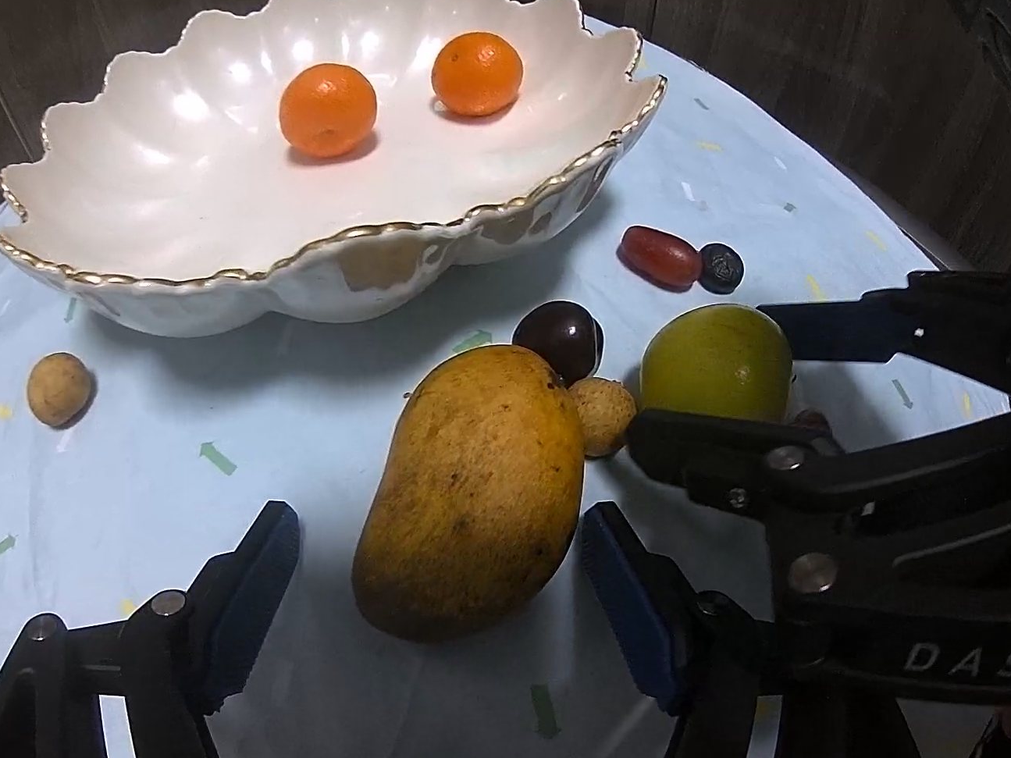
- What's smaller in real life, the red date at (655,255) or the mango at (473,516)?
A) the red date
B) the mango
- A) the red date
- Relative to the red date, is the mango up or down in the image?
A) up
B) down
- B) down
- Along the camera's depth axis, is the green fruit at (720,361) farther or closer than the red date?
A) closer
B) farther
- A) closer
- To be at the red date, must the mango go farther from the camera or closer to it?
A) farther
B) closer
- A) farther
